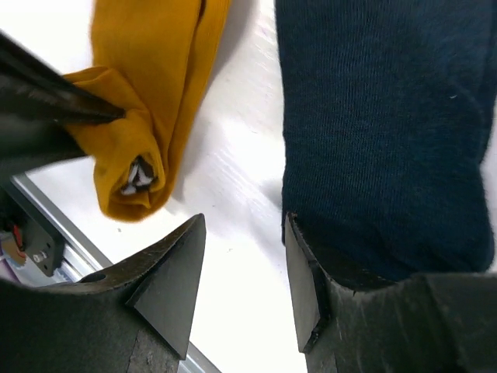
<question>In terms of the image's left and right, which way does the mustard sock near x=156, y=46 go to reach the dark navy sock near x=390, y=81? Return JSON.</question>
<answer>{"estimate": "right"}</answer>
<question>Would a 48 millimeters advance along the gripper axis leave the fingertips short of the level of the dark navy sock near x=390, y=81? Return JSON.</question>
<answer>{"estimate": false}</answer>
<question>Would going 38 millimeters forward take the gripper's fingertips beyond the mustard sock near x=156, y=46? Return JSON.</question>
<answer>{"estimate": false}</answer>
